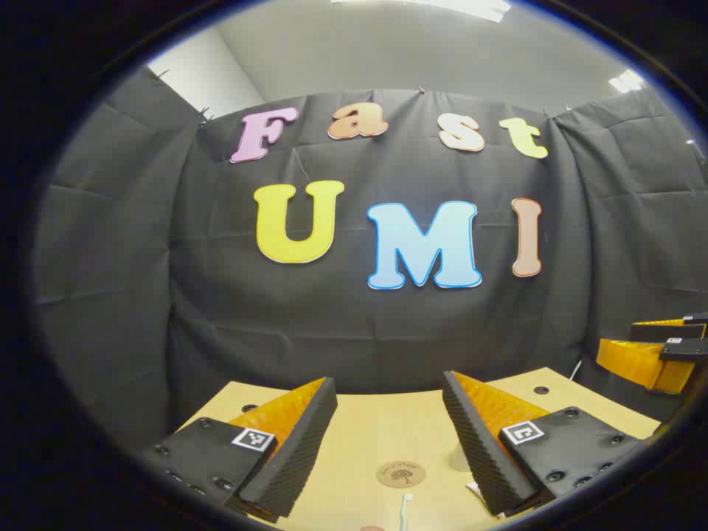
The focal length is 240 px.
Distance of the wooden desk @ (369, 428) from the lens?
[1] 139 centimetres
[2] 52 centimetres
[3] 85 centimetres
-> 2
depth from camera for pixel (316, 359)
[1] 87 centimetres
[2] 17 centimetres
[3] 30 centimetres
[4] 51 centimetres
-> 1
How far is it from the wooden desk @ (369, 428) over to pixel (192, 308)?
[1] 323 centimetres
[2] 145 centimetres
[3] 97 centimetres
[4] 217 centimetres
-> 3
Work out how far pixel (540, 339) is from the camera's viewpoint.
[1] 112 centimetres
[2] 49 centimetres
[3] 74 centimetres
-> 3
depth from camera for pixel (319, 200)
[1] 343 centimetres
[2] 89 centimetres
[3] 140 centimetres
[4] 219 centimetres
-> 2
